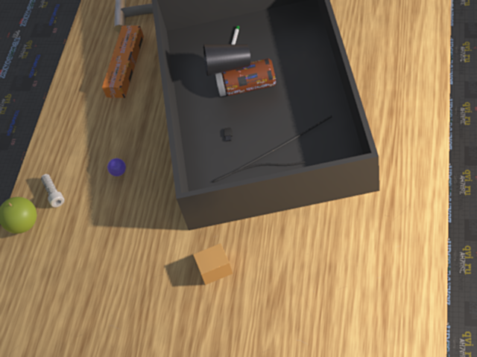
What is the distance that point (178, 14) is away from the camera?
79.50 inches

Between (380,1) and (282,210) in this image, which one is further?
(380,1)

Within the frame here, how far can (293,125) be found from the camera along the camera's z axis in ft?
5.993

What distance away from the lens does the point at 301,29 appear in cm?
199.0

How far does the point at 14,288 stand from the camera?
1.698 m

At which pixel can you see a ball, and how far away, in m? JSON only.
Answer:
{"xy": [116, 166], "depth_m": 1.793}

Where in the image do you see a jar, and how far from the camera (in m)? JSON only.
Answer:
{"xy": [247, 78], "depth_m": 1.853}

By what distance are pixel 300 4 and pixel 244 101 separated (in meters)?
0.324

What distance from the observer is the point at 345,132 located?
5.884ft

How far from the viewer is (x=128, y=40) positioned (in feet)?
6.584

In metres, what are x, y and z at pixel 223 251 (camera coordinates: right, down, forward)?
(-0.028, 0.143, 1.620)

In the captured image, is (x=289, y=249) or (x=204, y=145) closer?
(x=289, y=249)

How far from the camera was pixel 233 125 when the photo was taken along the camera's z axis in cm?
185.2

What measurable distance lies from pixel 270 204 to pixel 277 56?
1.431ft

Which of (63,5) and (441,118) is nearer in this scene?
(441,118)

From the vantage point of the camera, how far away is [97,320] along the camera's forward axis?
1.626 meters

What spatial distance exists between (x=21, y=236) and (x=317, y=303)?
0.652 metres

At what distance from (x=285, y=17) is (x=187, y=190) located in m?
0.546

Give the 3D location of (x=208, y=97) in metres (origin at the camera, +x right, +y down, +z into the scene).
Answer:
(-0.069, -0.187, 1.912)
